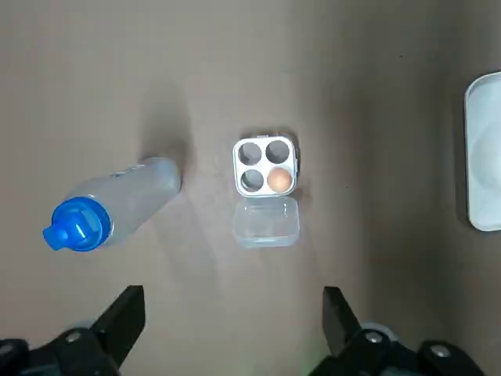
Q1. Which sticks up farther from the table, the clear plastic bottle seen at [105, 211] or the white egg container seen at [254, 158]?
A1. The clear plastic bottle is taller.

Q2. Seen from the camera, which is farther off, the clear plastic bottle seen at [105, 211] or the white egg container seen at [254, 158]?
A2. The white egg container is deeper.

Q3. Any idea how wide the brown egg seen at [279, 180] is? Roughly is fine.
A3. My estimate is 41 millimeters.

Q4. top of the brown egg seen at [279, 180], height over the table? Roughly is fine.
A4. It reaches 44 millimeters.

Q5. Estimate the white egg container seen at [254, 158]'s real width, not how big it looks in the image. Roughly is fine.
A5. That'd be about 109 millimeters.

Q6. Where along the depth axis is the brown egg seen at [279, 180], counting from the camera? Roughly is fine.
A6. 510 millimeters.

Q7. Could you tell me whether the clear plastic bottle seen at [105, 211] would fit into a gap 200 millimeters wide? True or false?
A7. True.

